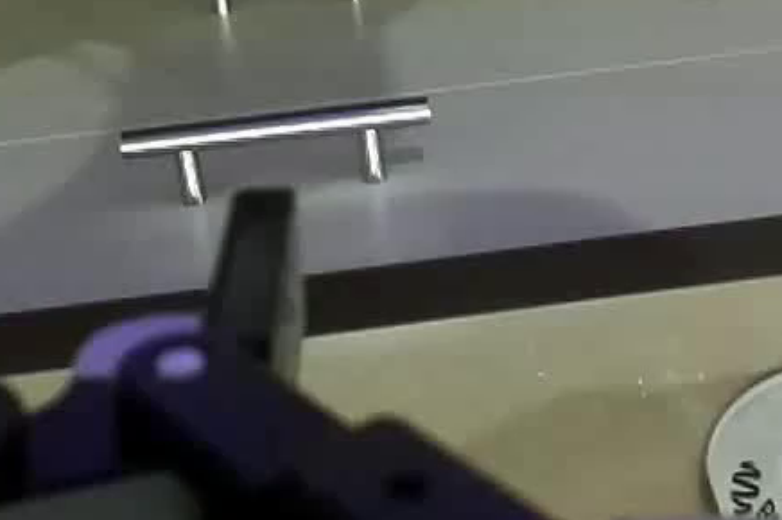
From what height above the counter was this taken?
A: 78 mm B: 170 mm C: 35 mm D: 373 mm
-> D
